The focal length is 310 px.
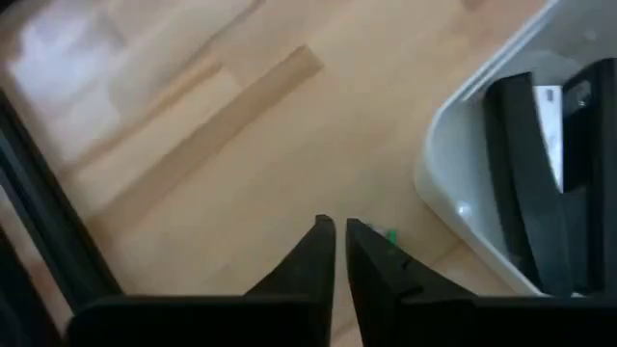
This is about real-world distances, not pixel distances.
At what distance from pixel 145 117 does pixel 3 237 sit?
0.131 metres

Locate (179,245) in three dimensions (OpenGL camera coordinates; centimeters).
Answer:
(-9.6, -5.0, -22.7)

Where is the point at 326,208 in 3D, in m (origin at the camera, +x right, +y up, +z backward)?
(0.011, -0.022, -0.220)

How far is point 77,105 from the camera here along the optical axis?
249mm

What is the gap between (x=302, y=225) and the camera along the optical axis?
22.1 cm

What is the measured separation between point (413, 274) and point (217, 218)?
0.608 ft

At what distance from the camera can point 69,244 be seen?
22.0 centimetres

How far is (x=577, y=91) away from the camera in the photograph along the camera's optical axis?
17.1cm

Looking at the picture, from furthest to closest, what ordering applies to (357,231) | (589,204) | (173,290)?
(173,290), (589,204), (357,231)

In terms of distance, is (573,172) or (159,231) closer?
(573,172)

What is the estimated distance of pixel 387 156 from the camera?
222 millimetres

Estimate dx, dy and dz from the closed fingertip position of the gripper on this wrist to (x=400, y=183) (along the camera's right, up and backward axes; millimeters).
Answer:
(52, 14, -108)

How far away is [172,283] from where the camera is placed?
0.737ft

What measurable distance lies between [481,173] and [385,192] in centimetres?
6.1

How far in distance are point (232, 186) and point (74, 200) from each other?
0.125 meters

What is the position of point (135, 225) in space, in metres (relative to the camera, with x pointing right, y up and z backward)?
(-0.132, -0.036, -0.232)

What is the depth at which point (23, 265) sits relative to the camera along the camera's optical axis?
0.728 feet

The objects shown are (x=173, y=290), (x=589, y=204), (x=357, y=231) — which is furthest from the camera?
(x=173, y=290)

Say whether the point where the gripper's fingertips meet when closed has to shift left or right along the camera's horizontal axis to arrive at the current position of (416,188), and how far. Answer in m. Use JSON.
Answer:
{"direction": "right", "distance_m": 0.061}

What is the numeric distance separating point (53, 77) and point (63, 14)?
2.17 inches

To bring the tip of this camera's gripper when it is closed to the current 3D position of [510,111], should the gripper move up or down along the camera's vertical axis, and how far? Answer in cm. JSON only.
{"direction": "up", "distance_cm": 5.6}

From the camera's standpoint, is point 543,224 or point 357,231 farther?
point 543,224

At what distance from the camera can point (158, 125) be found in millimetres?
241

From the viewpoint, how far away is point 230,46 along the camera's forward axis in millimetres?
245

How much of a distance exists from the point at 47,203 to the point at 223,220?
0.426ft

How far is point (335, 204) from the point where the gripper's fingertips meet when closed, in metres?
0.111
